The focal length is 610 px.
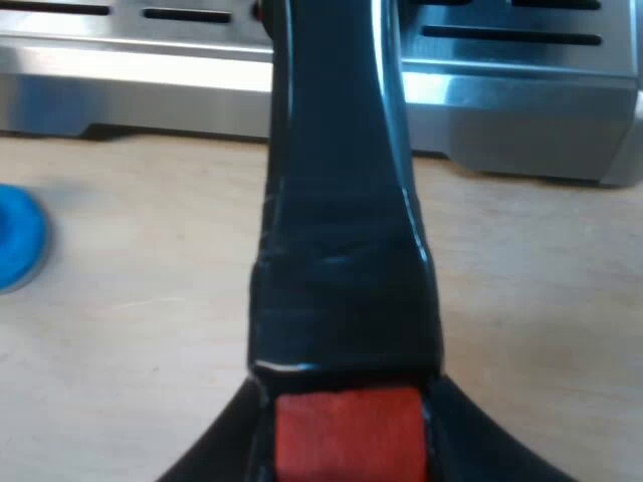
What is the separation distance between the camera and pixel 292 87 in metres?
0.095

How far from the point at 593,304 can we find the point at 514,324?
34 mm

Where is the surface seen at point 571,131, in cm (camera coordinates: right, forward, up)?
(9.1, 23.3, 4.6)

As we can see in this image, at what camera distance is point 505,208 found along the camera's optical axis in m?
0.274

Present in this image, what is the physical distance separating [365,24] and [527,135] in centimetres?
15.5

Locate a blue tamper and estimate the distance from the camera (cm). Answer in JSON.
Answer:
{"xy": [15, 236], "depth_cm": 26.3}

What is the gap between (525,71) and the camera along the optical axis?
0.752 ft

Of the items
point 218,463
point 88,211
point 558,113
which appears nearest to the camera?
point 218,463

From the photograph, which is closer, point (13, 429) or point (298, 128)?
point (298, 128)

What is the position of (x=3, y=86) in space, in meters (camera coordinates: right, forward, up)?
(-0.133, 0.251, 0.067)

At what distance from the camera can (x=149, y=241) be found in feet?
0.915

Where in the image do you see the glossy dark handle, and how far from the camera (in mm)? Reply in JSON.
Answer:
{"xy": [342, 201], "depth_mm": 88}

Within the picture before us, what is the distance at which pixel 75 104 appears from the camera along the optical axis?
0.837 feet

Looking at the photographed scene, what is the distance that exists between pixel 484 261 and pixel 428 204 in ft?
0.117

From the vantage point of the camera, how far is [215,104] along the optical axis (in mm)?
246

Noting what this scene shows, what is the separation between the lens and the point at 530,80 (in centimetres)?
22.8

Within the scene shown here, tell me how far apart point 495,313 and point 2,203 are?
0.707 feet

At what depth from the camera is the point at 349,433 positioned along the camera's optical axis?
7.8 centimetres

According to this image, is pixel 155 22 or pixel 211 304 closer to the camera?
pixel 155 22
